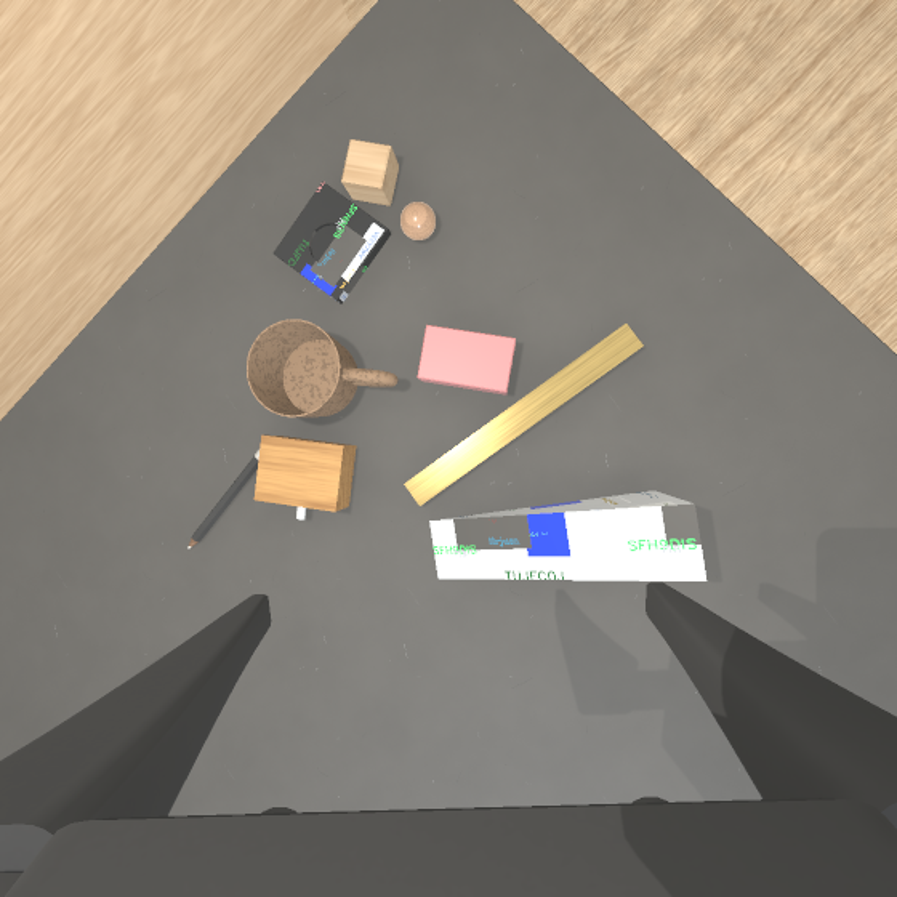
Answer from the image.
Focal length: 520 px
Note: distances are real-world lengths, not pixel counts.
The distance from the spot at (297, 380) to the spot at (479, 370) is 0.158 m.
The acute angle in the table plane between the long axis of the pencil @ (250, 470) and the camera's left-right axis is 51 degrees.
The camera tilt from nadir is 7 degrees.
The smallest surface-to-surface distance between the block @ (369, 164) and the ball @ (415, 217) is 0.018 m.
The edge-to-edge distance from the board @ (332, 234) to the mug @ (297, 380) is 0.031 m.
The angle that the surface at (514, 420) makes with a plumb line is 90 degrees.
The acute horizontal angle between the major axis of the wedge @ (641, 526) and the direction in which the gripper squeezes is 7 degrees.
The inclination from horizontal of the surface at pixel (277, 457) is 0 degrees.
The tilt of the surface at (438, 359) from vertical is 90 degrees.
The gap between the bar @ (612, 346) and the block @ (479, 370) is 0.010 m.
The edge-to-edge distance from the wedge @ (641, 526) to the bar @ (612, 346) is 0.015 m.
